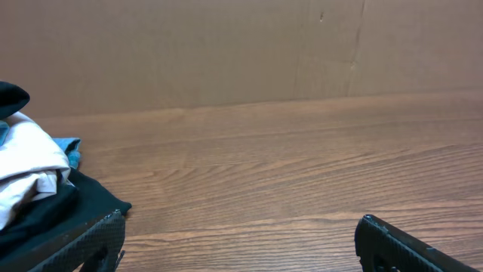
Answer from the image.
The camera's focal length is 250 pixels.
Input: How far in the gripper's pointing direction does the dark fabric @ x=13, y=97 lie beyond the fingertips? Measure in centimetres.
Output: 21.4
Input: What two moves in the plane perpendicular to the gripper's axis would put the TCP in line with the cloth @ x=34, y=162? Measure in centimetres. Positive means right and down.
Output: (-21.8, 6.4)
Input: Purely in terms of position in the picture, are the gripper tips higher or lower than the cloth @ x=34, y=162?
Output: lower
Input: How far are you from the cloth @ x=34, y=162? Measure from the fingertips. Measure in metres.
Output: 0.270
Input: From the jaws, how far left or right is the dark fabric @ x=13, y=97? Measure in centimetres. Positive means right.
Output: -27.8
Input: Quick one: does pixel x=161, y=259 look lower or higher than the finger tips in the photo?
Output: lower
